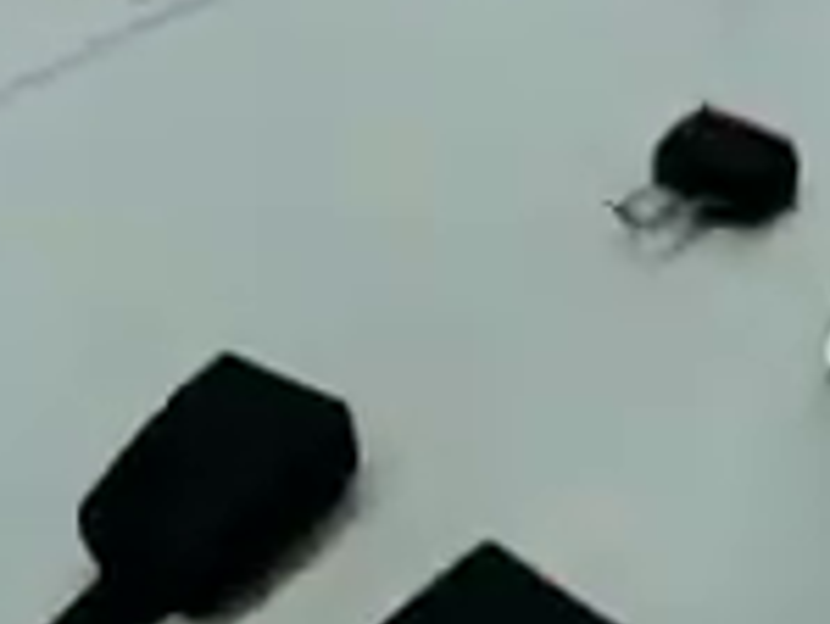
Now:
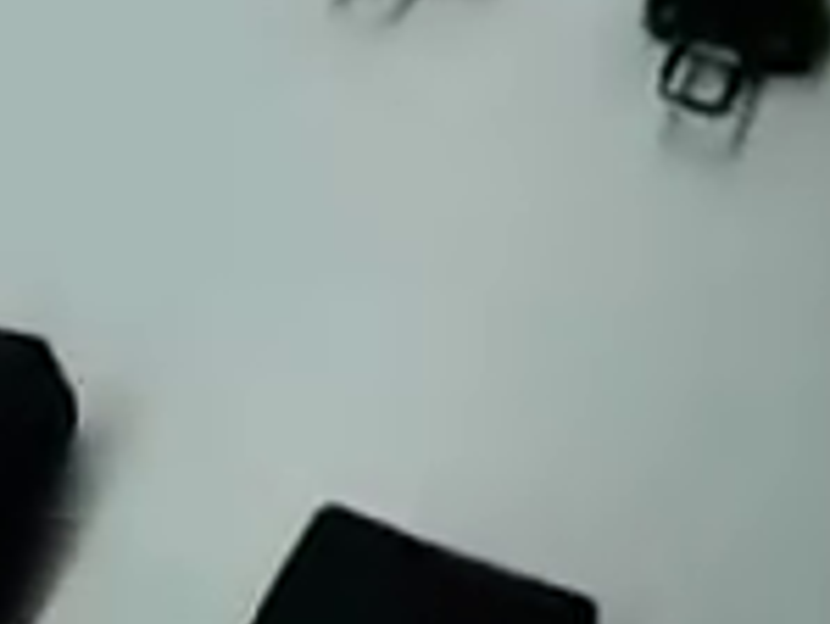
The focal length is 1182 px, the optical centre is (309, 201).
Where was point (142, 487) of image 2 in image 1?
[388, 513]
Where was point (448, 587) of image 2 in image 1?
[548, 608]
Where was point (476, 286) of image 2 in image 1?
[651, 452]
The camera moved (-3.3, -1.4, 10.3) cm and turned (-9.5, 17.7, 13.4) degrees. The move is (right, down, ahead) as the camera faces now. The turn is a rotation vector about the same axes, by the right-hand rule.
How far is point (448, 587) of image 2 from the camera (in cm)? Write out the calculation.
Match in image 1: (548, 608)
Lens distortion: too large to triangulate
Estimated depth ≈ 16.3 cm
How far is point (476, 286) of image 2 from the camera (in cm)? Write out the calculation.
Match in image 1: (651, 452)
Lens distortion: too large to triangulate
Estimated depth ≈ 24.4 cm
